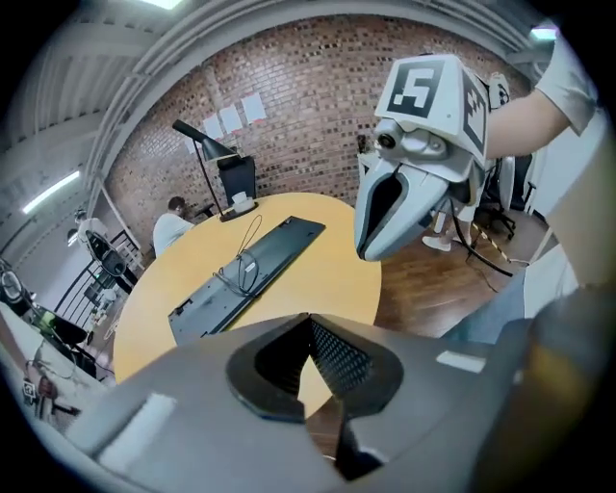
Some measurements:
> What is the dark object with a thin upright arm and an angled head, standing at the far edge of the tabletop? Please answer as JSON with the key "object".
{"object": "desk lamp"}
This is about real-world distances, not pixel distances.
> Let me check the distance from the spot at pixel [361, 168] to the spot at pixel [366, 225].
162 cm
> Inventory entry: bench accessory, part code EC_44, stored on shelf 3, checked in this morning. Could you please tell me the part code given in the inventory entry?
EC_44
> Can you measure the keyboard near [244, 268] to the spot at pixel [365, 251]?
27 cm
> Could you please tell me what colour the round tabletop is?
Yellow
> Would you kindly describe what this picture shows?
A fisheye view from a gripper shows a long black keyboard-like object with a cable lying on a round yellow table, with a lamp, a second gripper held by a person, and a brick wall behind.
